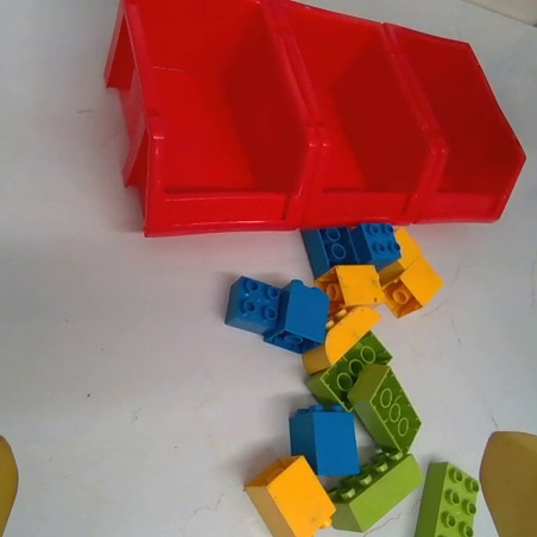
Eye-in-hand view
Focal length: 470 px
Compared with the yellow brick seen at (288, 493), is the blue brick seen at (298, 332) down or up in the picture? up
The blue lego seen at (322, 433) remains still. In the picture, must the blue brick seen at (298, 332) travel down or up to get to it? down
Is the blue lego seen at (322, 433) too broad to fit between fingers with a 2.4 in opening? No
